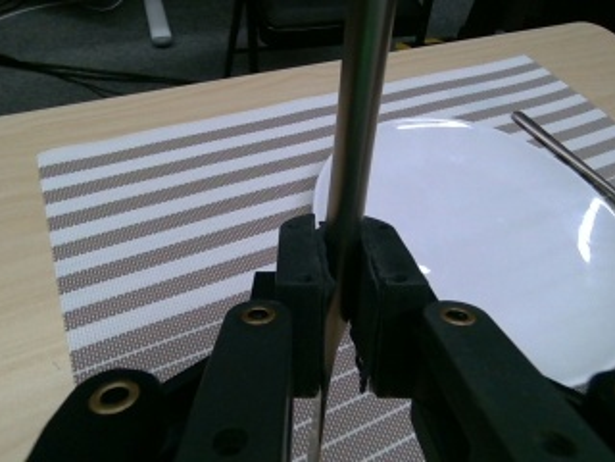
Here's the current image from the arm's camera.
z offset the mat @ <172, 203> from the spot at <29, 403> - 8 cm.
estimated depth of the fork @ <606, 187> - 31 cm.
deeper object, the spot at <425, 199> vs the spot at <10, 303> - The spot at <425, 199>.
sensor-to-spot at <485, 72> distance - 40 cm.
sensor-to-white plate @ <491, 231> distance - 27 cm.
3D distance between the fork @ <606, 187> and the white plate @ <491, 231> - 11 cm.
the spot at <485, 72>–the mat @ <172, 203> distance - 32 cm.
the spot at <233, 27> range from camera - 105 cm.
